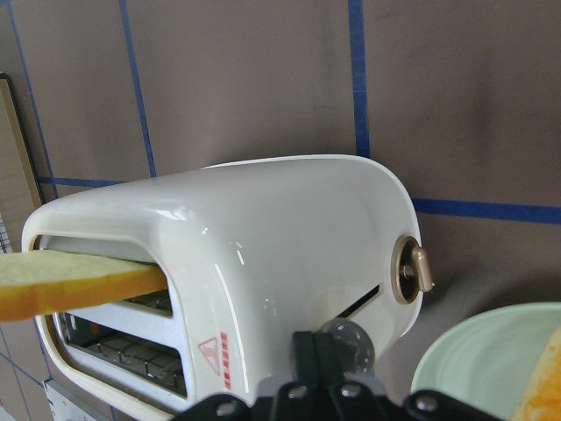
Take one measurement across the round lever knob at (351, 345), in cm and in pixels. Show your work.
Actual size ≈ 2.3 cm
Edge pixels: (334, 319), (369, 371)
Apparent size = √((369 - 334)² + (371 - 319)²) = 63 px
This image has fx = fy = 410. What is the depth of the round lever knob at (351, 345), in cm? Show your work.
Distance from the camera = focal length × actual size / apparent size = 410 × 2.3 / 63 = 15.0 cm
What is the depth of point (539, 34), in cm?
20.7
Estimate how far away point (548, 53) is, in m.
0.207
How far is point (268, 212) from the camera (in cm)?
17.4
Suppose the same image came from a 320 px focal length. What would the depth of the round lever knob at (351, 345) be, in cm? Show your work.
Distance from the camera = focal length × actual size / apparent size = 320 × 2.3 / 63 = 11.7 cm
